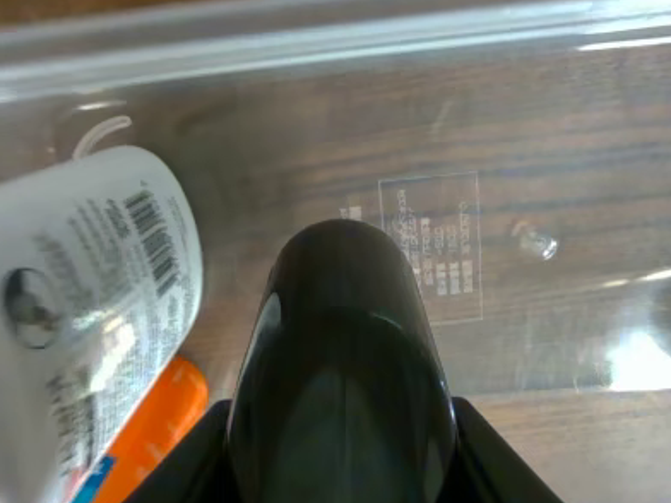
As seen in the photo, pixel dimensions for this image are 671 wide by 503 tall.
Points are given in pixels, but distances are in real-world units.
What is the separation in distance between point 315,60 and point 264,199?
0.145ft

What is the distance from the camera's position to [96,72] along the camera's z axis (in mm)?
162

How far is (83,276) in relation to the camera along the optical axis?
11.0 cm

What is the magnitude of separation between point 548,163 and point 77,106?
0.142 meters

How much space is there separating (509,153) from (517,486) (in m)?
0.117

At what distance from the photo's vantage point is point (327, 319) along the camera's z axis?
75mm

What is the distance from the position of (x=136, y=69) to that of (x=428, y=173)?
9.2 centimetres

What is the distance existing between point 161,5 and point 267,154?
0.167 ft

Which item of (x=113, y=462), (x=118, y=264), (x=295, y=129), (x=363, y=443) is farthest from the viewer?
(x=295, y=129)

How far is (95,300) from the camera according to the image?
0.112m

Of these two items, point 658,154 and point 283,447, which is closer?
point 283,447

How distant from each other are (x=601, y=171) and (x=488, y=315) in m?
0.056

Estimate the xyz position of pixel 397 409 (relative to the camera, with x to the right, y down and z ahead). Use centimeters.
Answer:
(0.8, 1.9, 6.8)

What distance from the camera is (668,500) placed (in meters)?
0.200

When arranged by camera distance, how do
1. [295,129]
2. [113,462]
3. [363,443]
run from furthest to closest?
[295,129] > [113,462] > [363,443]

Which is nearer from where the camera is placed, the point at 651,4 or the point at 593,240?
the point at 651,4

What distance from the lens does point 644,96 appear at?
15.5cm

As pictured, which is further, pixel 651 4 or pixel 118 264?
pixel 651 4

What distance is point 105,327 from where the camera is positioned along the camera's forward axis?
114 millimetres

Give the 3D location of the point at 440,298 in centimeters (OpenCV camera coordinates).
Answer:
(3.4, 1.5, 18.0)

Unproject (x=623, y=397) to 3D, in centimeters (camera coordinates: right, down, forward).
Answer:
(9.8, 5.0, 18.8)

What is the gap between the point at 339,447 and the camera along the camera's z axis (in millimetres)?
64

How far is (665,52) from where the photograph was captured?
151mm
